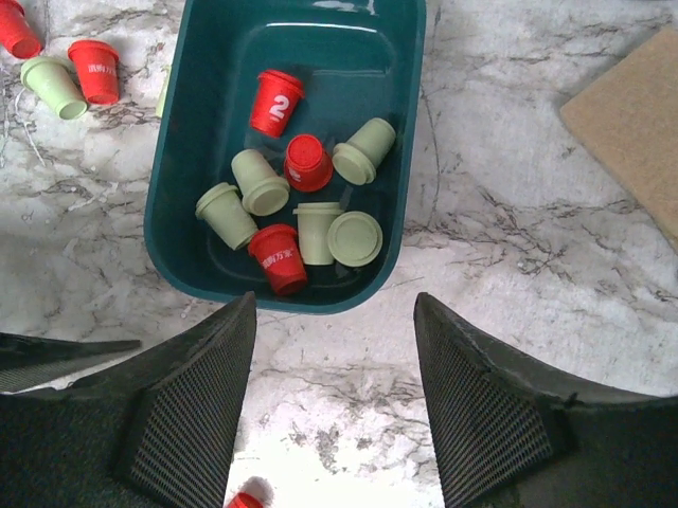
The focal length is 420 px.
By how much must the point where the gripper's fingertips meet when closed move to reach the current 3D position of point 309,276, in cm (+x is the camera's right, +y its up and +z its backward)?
(-1.8, 0.3, -16.3)

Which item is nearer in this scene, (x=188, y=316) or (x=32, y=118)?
(x=188, y=316)

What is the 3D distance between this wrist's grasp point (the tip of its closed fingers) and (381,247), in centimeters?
14.0

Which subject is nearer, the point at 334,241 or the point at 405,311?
the point at 334,241

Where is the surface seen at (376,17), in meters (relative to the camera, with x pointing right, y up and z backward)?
(0.027, 0.185, -0.320)

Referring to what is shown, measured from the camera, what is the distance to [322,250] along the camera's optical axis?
0.954 ft

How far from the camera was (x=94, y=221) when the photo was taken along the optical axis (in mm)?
340

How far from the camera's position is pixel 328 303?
0.259 metres

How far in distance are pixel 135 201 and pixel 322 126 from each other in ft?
0.541

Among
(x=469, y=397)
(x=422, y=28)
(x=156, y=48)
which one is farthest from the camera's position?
(x=156, y=48)

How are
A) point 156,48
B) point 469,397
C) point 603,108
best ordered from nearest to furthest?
point 469,397 → point 603,108 → point 156,48

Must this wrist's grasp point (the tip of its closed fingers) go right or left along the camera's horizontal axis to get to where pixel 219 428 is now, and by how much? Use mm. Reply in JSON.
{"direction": "left", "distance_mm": 25}

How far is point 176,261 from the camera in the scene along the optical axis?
0.908 feet

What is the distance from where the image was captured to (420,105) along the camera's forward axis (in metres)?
0.327

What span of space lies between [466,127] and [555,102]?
71 mm

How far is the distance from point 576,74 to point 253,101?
0.254 meters

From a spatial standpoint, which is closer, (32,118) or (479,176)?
(479,176)

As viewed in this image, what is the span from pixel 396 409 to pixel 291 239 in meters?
0.144

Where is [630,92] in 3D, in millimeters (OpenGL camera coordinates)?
(206, 117, -292)

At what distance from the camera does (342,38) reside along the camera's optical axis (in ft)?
1.093

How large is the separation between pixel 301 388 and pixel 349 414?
40 mm

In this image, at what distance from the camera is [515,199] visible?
0.311 metres

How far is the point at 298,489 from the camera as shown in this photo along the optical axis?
0.300 m

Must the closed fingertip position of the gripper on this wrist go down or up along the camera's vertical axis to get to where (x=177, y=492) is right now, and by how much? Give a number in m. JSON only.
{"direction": "down", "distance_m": 0.027}

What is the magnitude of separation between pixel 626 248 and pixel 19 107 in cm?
50.8

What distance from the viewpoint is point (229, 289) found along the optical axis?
28.5 centimetres

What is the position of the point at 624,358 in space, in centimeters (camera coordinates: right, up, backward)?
(20.0, -7.2, -29.1)
